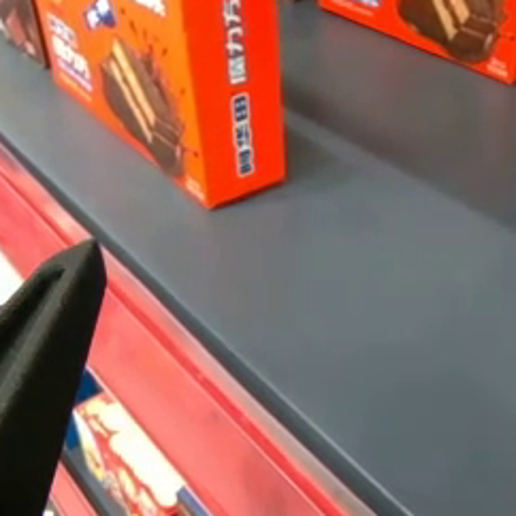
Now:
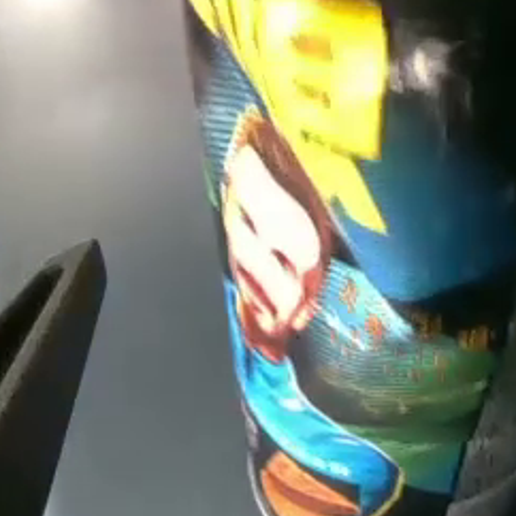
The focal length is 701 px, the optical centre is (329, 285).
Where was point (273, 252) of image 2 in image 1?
out of view
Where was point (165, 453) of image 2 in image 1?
out of view
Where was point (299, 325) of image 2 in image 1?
out of view
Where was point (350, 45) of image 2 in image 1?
out of view
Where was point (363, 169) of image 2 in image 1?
out of view
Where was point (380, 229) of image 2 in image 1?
out of view
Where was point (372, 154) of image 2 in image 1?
out of view
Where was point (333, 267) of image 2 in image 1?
out of view
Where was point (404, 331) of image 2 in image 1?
out of view
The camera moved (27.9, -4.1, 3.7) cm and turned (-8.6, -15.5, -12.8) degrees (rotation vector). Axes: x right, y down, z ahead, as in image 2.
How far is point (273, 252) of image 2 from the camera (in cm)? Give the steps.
In image 1: out of view, so can't triangulate
Estimated depth ≈ 8.7 cm
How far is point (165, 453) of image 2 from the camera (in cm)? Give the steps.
In image 1: out of view, so can't triangulate
Estimated depth ≈ 19.4 cm
